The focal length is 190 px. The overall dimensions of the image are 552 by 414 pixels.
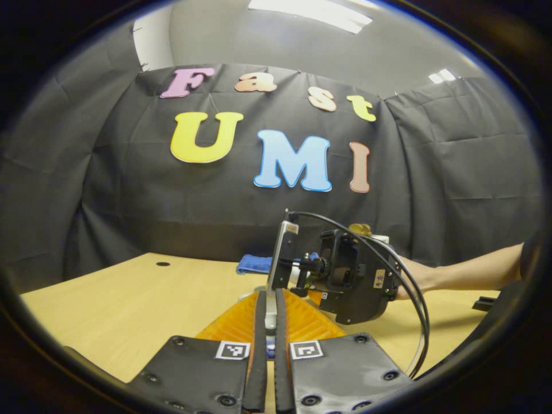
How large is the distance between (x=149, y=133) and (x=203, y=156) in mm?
352

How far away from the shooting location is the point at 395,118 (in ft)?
3.281

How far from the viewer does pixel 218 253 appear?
2.458ft

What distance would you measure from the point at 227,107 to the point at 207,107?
0.113 meters

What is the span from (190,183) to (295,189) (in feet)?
1.538

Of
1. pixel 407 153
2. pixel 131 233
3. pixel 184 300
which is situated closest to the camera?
pixel 184 300

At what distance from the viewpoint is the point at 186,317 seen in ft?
0.885

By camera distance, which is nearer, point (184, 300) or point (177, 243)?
point (184, 300)

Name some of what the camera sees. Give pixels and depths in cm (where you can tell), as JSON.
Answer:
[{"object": "forearm", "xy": [479, 270]}, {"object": "table", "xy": [128, 305], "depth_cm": 23.9}, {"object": "teapot lid", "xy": [271, 314]}, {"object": "folded blue cloth", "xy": [255, 263], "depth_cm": 66.8}]

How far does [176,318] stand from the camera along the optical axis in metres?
0.255

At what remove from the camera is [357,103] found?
979 mm

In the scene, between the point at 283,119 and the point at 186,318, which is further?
the point at 283,119

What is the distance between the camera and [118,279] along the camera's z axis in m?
0.344

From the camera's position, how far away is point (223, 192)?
76.3 cm

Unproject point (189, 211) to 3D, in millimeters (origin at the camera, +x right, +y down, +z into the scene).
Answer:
(-371, 22, 726)

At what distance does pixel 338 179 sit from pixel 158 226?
34.90 inches

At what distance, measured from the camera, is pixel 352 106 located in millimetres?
963

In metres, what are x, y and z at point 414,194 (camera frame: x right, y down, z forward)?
(0.836, -0.095, 0.868)
